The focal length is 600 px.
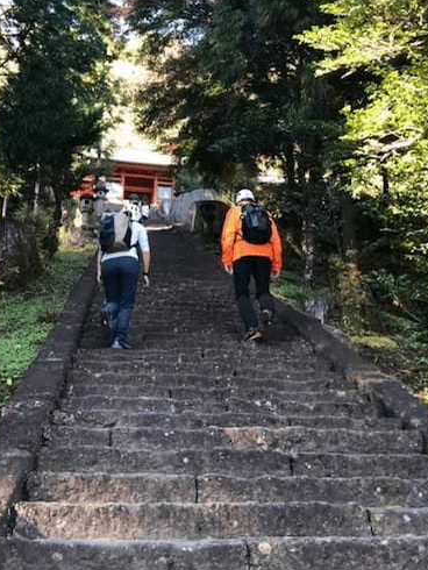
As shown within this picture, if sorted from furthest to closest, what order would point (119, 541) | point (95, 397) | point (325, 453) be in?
point (95, 397) → point (325, 453) → point (119, 541)

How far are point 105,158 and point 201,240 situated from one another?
465 centimetres

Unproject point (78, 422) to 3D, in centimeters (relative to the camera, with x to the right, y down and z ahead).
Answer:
(-97, 97, 441)

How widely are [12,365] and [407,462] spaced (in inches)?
148

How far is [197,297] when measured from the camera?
10.7 metres

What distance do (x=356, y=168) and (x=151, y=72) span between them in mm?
9562

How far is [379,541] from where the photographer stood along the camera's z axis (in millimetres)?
3003

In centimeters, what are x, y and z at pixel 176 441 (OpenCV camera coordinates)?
(-25, 102, 410)

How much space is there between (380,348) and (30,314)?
4.85 metres

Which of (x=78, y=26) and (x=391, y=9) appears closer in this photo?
(x=391, y=9)

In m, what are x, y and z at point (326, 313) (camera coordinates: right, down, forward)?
(1.86, 0.45, 10.05)

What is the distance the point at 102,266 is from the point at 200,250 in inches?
458

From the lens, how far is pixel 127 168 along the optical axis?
35.8m

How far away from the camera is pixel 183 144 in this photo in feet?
52.6

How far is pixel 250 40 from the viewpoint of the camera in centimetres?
1140

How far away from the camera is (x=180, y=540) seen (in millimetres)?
3002

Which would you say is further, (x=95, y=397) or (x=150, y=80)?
(x=150, y=80)

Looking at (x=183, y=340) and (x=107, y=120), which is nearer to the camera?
(x=183, y=340)

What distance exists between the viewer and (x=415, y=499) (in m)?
3.57

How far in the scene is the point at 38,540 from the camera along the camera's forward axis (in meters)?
2.89

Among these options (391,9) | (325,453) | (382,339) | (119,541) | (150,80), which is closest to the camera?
(119,541)

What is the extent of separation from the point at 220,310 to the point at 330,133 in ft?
10.8

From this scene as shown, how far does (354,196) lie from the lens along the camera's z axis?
8229 millimetres
